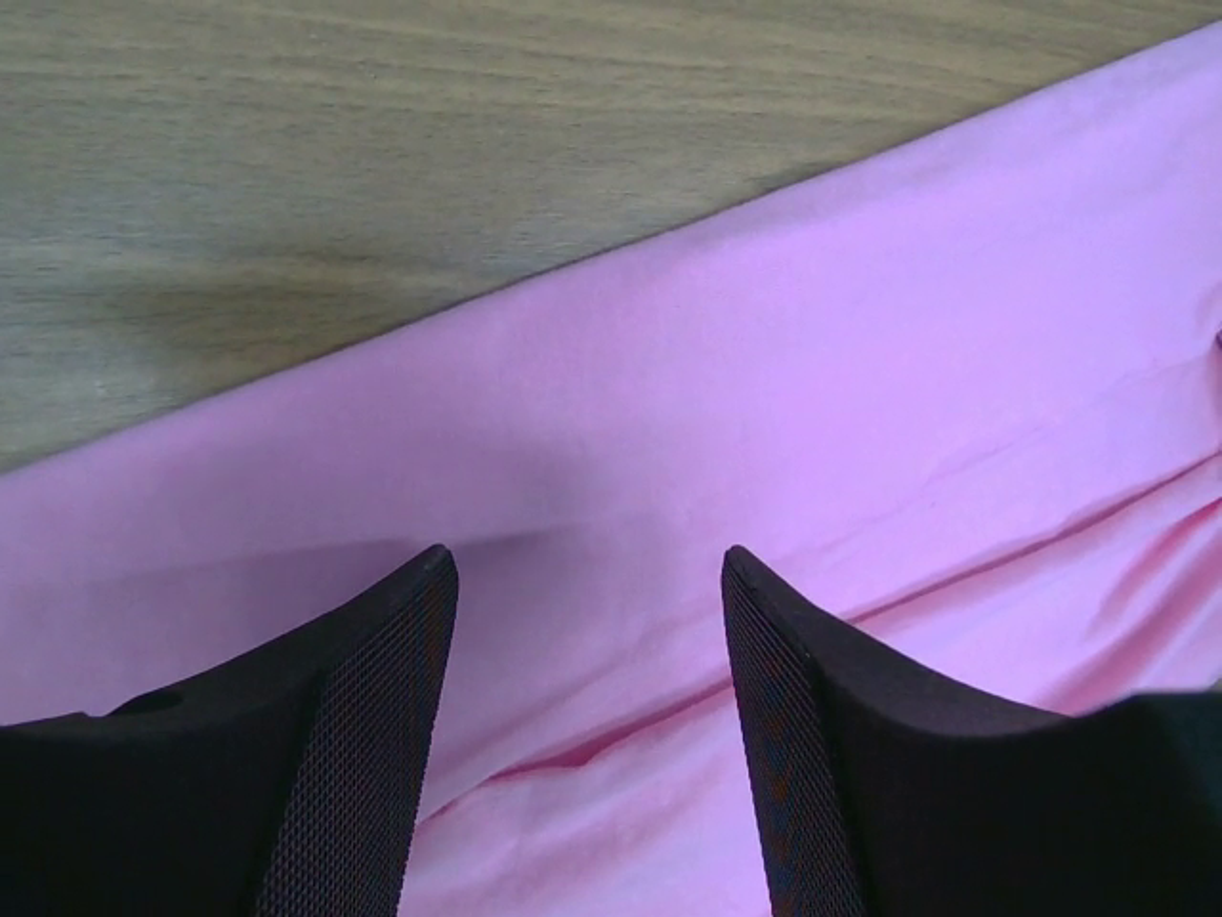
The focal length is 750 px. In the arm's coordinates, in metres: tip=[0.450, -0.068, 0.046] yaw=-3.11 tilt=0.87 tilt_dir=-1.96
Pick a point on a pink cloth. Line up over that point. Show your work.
Pink cloth: pixel (923, 373)
Spot straight below the gripper: (541, 539)
Error right in the picture ≈ 0.115 m
Error up in the picture ≈ 0.038 m
Picture right, in the arm's axes = (cos(yaw), sin(yaw)) = (cos(-3.11), sin(-3.11)) = (-1.000, -0.032)
Picture up, in the arm's axes = (-sin(yaw), cos(yaw)) = (0.032, -1.000)
Move = error right × picture right + error up × picture up = 0.115 × (-1.000, -0.032) + 0.038 × (0.032, -1.000) = (-0.114, -0.042) m
Goal = tip + move = (0.450, -0.068) + (-0.114, -0.042) = (0.336, -0.110) m
Length of the move = √((-0.114)² + (-0.042)²) = 0.121 m
Lined up before the move (within 0.02 m)? 0.121 ≥ 0.02, so no
